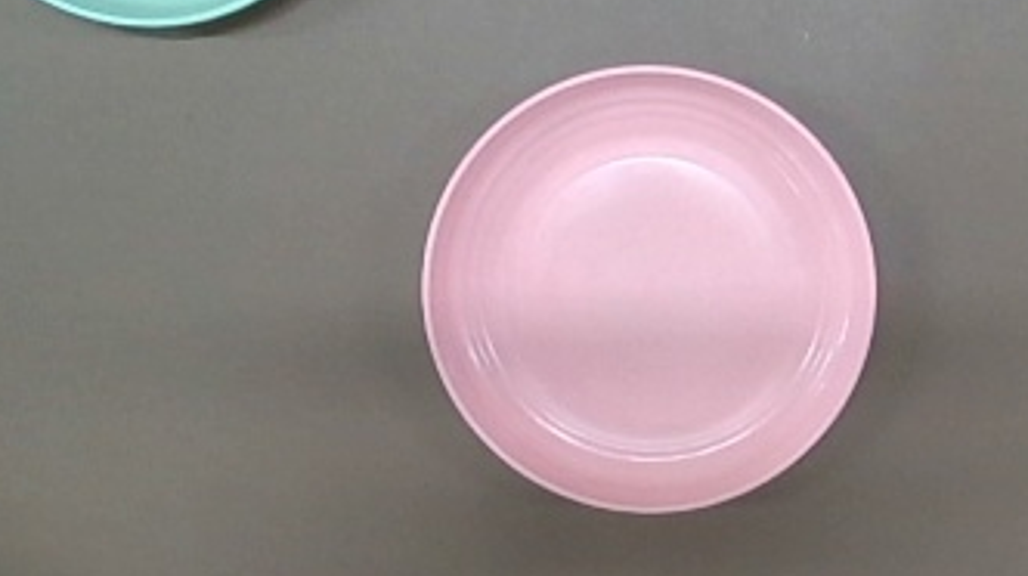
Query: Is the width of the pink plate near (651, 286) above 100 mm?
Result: yes
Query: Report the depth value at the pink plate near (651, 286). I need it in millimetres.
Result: 543 mm
